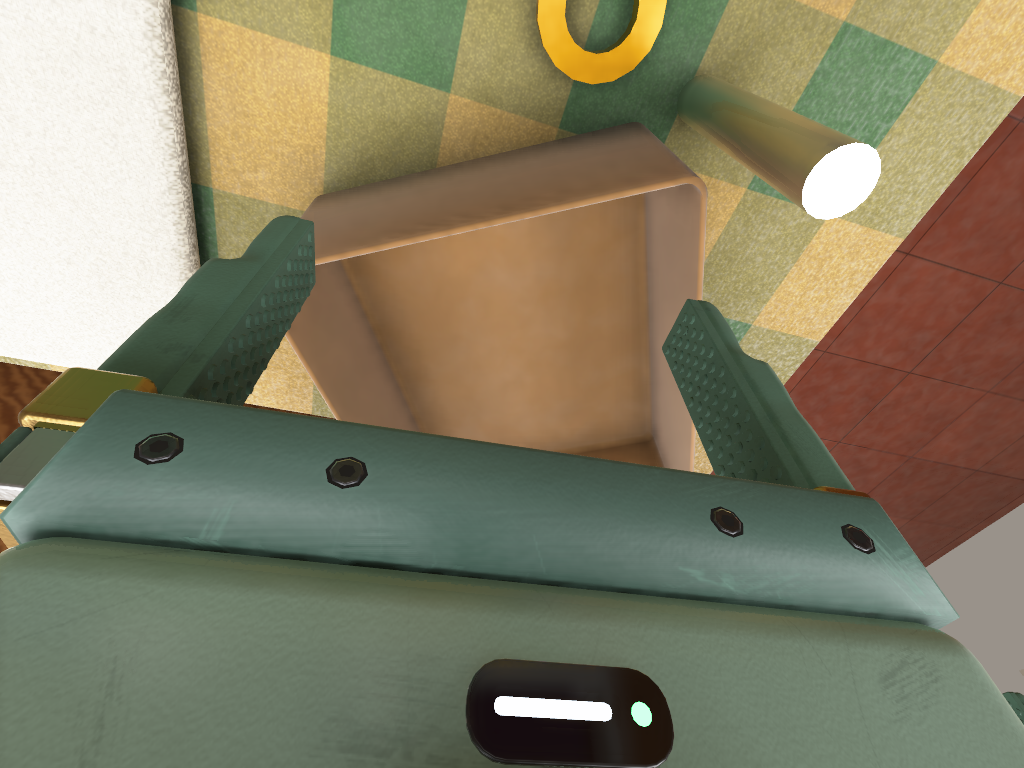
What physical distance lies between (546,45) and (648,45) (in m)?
0.07

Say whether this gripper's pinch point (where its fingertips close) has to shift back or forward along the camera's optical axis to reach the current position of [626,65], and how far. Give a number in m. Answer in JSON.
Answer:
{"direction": "forward", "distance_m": 0.173}

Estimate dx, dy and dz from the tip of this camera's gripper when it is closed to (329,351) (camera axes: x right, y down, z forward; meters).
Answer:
(-0.131, 0.005, 0.208)

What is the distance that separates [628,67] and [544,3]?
6.6 centimetres

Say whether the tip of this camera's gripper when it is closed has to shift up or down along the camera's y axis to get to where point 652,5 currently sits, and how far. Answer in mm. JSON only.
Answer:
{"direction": "up", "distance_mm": 205}

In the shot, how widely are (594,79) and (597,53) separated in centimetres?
1.4

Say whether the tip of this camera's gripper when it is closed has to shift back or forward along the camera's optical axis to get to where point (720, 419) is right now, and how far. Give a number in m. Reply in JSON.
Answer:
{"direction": "back", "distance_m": 0.025}

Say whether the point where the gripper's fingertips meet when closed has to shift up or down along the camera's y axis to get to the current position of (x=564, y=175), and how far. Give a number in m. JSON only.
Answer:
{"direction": "up", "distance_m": 0.097}

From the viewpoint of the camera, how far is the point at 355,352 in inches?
15.91

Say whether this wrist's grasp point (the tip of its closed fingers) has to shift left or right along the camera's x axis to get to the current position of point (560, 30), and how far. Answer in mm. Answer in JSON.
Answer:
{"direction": "right", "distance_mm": 33}

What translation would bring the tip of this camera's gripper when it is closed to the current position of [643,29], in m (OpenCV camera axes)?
(0.085, -0.195, 0.161)

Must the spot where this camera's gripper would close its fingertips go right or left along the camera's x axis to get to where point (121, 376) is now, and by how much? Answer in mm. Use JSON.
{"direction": "left", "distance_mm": 57}

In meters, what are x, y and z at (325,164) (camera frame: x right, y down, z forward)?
(-0.139, -0.164, 0.367)

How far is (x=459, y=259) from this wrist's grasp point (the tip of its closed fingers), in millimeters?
279

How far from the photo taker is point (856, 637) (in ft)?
0.19

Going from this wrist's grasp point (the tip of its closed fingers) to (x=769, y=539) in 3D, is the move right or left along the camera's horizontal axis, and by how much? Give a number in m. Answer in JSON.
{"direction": "right", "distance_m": 0.037}

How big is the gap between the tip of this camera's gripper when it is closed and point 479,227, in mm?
133

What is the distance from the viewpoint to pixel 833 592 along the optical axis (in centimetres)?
6.2

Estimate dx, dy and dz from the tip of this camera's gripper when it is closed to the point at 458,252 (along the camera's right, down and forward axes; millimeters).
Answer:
(-43, -81, 261)

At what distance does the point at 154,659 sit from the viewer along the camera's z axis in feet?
0.13
